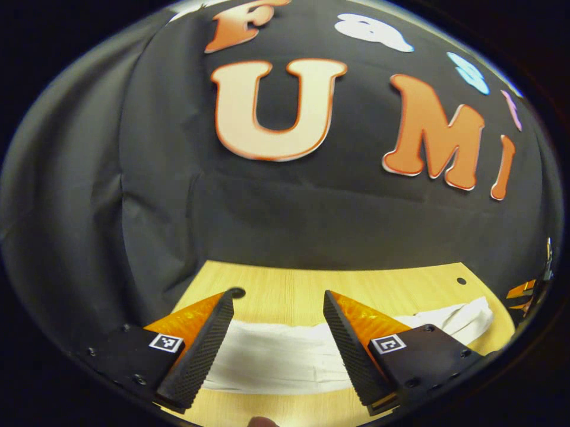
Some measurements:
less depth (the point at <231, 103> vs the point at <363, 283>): point at <231, 103>
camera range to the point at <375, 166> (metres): 0.424
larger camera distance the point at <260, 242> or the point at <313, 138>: point at <260, 242>
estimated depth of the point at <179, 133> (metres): 0.438
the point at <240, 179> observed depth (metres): 0.497
